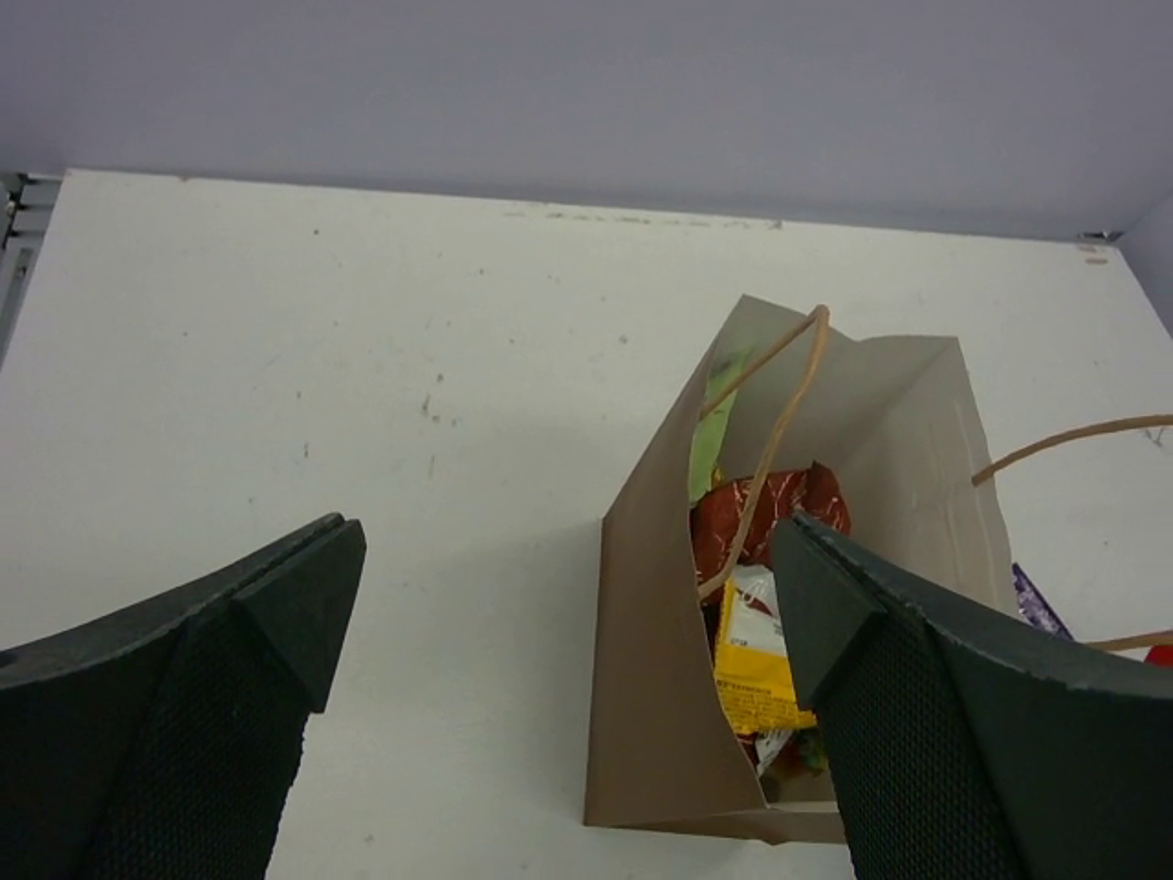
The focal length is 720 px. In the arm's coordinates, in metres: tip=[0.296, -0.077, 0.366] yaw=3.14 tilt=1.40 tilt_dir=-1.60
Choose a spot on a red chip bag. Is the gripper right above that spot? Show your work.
Red chip bag: at (809, 490)
Spot straight below the gripper: (469, 779)
Error right in the picture: about 0.137 m
Error up in the picture: about 0.101 m
Picture right, in the arm's axes = (cos(yaw), sin(yaw)) = (cos(3.14), sin(3.14)) = (-1.000, 0.002)
Picture up, in the arm's axes = (-sin(yaw), cos(yaw)) = (-0.002, -1.000)
Move = error right * picture right + error up * picture up = 0.137 * (-1.000, 0.002) + 0.101 * (-0.002, -1.000) = (-0.137, -0.101) m
Target = tip + move = (0.296, -0.077) + (-0.137, -0.101) = (0.159, -0.178) m
Length of the move = sqrt((-0.137)^2 + (-0.101)^2) = 0.170 m
Lined up (within 0.02 m)? 0.170 >= 0.02, so no
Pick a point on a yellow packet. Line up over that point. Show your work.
Yellow packet: at (752, 668)
Spot straight below the gripper: (469, 779)
Error right in the picture: about 0.108 m
Error up in the picture: about 0.023 m
Picture right, in the arm's axes = (cos(yaw), sin(yaw)) = (cos(3.14), sin(3.14)) = (-1.000, 0.002)
Picture up, in the arm's axes = (-sin(yaw), cos(yaw)) = (-0.002, -1.000)
Move = error right * picture right + error up * picture up = 0.108 * (-1.000, 0.002) + 0.023 * (-0.002, -1.000) = (-0.108, -0.023) m
Target = tip + move = (0.296, -0.077) + (-0.108, -0.023) = (0.188, -0.100) m
Length of the move = sqrt((-0.108)^2 + (-0.023)^2) = 0.110 m
Already lined up (within 0.02 m)? 0.110 >= 0.02, so no
